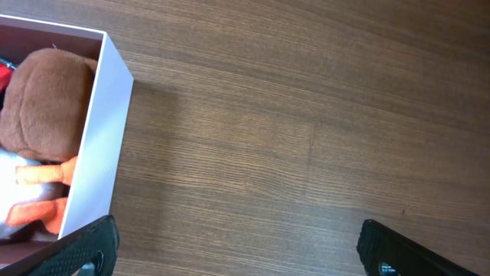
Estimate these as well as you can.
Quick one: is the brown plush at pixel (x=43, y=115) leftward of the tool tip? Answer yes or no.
yes
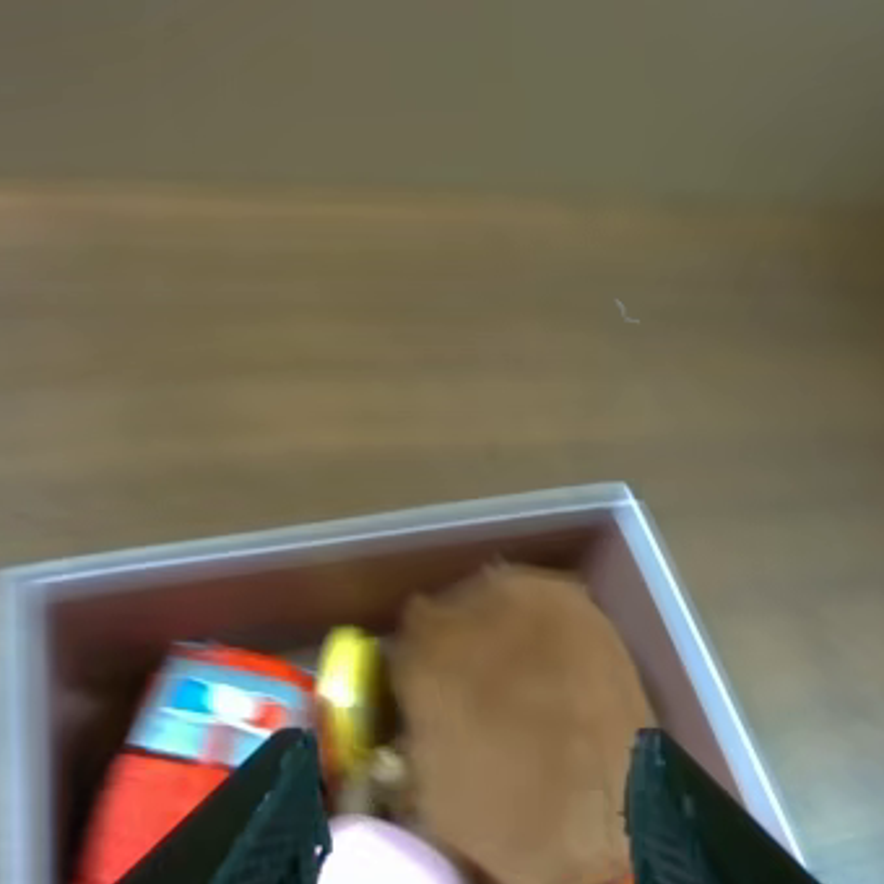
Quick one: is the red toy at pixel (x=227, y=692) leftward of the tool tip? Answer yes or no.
yes
